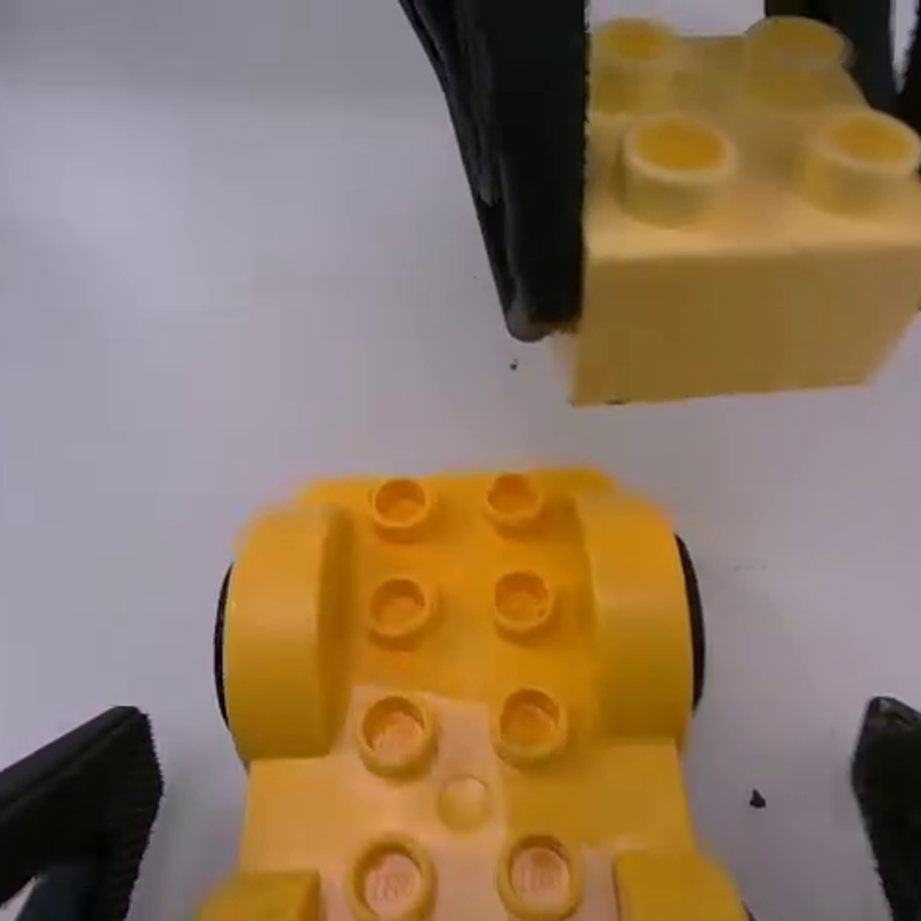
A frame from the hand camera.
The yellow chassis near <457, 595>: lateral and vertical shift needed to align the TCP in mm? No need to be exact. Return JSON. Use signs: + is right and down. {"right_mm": -6, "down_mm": -13}
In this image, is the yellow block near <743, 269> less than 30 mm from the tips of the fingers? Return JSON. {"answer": false}
